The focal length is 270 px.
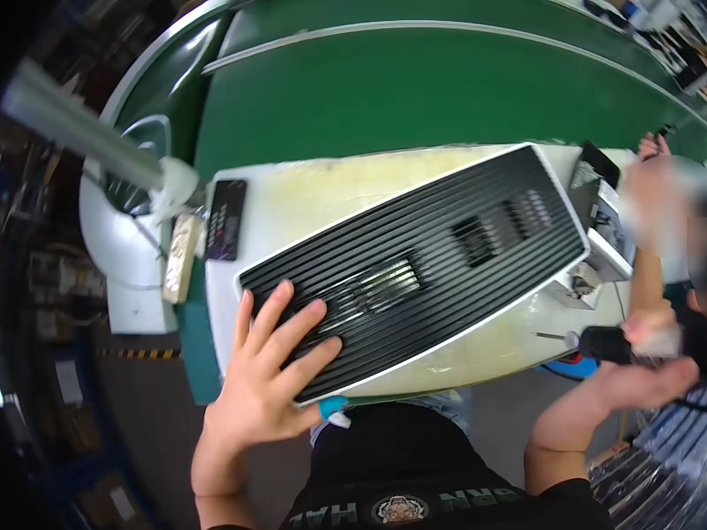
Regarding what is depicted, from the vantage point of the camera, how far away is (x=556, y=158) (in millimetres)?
387

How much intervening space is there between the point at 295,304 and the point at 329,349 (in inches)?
2.14

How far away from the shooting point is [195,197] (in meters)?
0.47

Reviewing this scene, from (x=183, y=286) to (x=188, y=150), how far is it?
0.32m

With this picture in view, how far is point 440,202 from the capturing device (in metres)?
0.23

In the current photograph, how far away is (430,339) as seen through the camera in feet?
0.73

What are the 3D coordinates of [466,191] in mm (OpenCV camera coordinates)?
(103, -68, 229)

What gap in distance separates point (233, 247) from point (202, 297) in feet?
0.39

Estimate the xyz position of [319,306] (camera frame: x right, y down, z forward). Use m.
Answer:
(-0.028, 0.034, 0.221)

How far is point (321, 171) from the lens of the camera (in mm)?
457

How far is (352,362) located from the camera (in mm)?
229

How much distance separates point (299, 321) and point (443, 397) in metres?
0.41

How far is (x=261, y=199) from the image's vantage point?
1.516 feet

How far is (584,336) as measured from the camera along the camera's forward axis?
0.18 m

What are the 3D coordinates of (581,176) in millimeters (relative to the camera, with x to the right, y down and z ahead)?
(466, -185, 392)

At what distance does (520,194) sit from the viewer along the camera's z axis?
0.743ft
